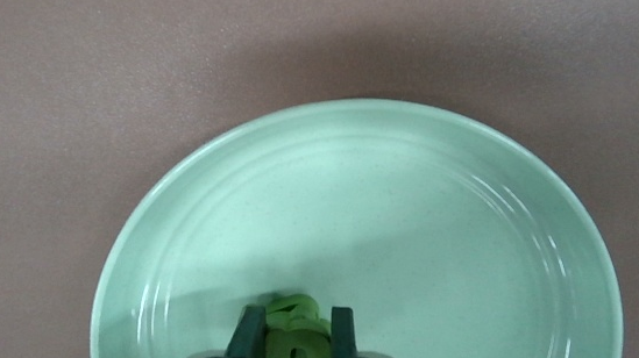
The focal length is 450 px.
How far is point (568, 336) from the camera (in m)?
0.18
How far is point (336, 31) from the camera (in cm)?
16.9
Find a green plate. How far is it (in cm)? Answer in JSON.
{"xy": [399, 212], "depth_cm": 18.0}
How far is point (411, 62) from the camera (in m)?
0.17
